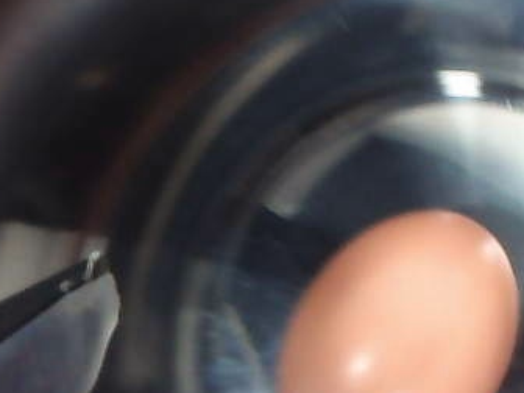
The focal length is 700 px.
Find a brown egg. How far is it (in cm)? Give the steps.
Position in the image: (400, 342)
Edges: (284, 339), (515, 339)
Size in the image = 515 - 284 = 231 px
True size ≈ 4.5 cm
Distance from the camera = focal length · true size / size in the image = 700 · 4.5 / 231 = 13.6 cm
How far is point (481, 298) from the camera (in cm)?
13.2
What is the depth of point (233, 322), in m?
0.183
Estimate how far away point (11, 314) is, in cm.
10.2
